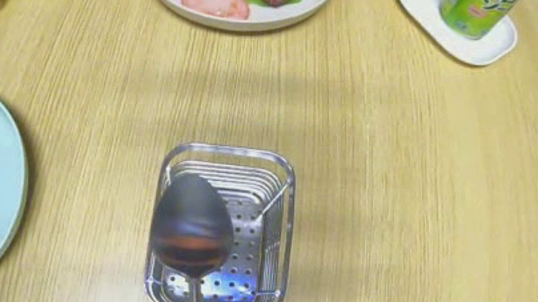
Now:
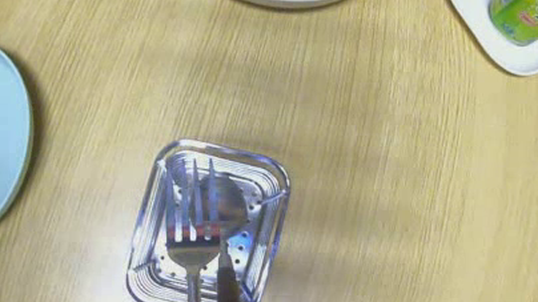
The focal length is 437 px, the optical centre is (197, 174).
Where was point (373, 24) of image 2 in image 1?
[338, 37]
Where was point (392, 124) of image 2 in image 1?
[371, 126]
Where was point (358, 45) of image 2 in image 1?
[328, 58]
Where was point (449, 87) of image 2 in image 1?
[417, 86]
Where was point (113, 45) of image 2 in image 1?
[97, 80]
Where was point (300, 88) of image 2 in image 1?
[280, 103]
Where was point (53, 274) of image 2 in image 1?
out of view
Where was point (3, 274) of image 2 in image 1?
out of view
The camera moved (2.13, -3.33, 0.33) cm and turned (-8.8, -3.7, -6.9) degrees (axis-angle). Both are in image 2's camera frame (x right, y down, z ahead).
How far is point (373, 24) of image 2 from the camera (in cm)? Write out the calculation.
In image 1: (338, 37)
Lens distortion: too large to triangulate
Depth by eye ≈ 34.2 cm
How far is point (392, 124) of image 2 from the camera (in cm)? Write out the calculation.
In image 1: (371, 126)
Lens distortion: too large to triangulate
Depth by eye ≈ 32.7 cm
